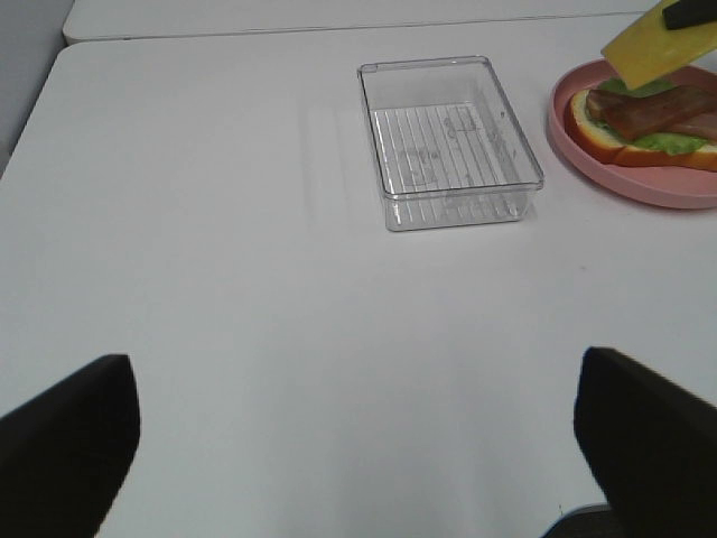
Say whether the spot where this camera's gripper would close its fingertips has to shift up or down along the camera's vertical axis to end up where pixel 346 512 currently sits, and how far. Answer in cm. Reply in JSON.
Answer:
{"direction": "down", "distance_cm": 12.8}

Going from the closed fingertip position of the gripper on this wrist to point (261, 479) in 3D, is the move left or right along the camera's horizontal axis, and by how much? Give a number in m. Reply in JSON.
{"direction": "left", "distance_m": 0.059}

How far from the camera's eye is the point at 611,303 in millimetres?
431

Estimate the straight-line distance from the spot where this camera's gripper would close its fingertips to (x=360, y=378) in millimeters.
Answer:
275

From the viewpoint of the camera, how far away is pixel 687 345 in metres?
0.41

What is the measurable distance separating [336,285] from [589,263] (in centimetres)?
20.8

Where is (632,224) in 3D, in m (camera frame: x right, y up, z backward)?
(0.240, 0.017, -0.484)

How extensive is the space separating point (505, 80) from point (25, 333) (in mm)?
527

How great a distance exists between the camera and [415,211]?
0.47 metres

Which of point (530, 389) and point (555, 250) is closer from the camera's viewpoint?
point (530, 389)

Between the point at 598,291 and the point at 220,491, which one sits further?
the point at 598,291

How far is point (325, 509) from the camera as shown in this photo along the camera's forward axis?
33.3 cm

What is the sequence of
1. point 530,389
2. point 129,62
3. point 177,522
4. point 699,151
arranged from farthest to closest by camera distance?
1. point 129,62
2. point 699,151
3. point 530,389
4. point 177,522

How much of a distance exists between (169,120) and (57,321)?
245 millimetres

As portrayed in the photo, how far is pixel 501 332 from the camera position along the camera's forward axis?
0.41 metres

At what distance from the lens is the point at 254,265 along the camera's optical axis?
0.45 metres

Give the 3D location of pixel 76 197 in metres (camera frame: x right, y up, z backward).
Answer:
(-0.252, 0.042, -0.503)

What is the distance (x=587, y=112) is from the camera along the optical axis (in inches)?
21.27

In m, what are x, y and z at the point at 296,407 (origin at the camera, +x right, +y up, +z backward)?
(-0.041, -0.110, -0.375)

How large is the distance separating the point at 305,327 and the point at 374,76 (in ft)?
0.93

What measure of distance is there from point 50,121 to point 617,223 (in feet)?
1.83

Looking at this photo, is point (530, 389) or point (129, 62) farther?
point (129, 62)

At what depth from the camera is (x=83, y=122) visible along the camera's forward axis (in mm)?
572

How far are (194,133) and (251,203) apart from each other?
11.9 cm

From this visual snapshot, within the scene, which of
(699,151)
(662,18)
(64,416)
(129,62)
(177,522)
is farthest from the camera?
(129,62)

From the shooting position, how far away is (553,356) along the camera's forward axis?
0.40 metres

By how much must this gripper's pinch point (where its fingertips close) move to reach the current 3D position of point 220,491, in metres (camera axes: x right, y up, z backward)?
(-0.083, -0.119, -0.220)
